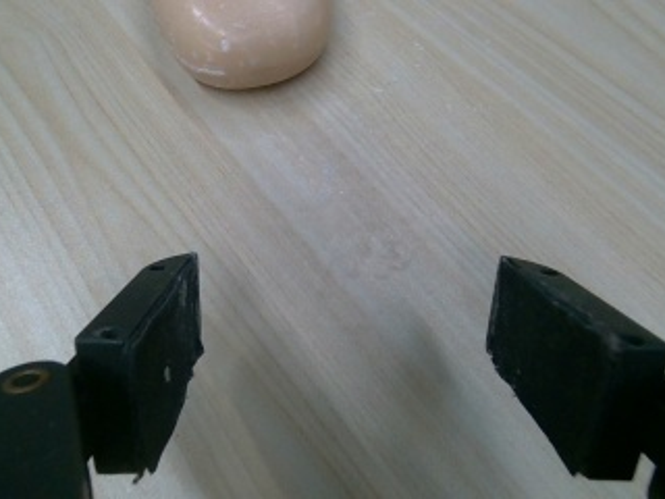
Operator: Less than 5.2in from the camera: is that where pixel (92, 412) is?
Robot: Yep.
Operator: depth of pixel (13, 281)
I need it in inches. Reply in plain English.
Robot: Close to 4.7in.
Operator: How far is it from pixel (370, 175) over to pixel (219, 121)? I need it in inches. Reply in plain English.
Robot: It's about 2.0in.
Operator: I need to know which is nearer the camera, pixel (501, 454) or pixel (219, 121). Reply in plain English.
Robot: Should be pixel (501, 454).
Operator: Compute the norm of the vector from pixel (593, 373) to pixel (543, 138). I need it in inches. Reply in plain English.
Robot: Approximately 3.9in.
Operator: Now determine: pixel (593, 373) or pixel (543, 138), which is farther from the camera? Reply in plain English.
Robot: Pixel (543, 138) sits farther back.
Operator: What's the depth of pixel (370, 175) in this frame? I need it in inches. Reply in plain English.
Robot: Close to 5.5in.
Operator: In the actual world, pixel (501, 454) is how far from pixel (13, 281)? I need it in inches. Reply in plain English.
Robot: It comes to 5.5in.
